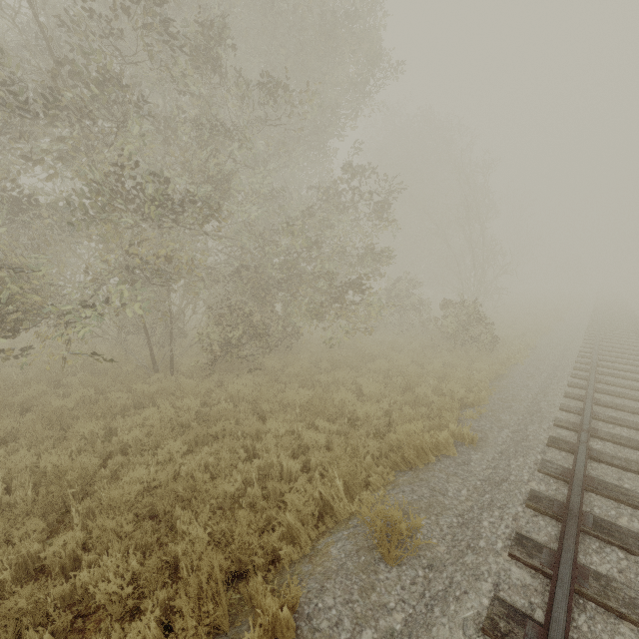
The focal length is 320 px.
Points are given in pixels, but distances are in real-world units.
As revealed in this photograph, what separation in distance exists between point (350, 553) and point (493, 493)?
2.30 m

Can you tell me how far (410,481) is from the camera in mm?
4949

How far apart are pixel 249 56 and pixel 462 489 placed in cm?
1434

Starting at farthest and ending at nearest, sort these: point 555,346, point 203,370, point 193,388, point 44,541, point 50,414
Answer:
1. point 555,346
2. point 203,370
3. point 193,388
4. point 50,414
5. point 44,541

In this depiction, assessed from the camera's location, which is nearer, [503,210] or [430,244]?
[430,244]

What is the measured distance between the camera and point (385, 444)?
20.1 ft

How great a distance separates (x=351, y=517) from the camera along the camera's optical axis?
4.48 metres

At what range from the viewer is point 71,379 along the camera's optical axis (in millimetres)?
8789

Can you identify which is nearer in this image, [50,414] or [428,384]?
[50,414]

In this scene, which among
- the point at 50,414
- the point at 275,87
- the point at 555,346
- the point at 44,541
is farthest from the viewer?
the point at 555,346

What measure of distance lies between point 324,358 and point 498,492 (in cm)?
735

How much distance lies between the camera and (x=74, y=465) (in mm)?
4902

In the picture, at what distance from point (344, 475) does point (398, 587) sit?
6.35 ft

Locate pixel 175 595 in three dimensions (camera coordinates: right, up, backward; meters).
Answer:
(-1.58, -3.03, -3.51)

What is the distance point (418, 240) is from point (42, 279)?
25.7m

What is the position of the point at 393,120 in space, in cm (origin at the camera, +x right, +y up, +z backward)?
(640, 1713, -2748)

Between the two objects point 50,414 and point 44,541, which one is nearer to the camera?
point 44,541

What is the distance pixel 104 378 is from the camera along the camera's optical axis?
8977mm

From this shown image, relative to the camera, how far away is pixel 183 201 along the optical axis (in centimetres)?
669

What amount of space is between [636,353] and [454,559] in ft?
44.5

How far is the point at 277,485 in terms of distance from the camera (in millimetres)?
4953

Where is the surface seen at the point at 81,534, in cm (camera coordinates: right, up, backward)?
(-293, -265, -394)

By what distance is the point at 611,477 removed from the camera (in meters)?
4.88
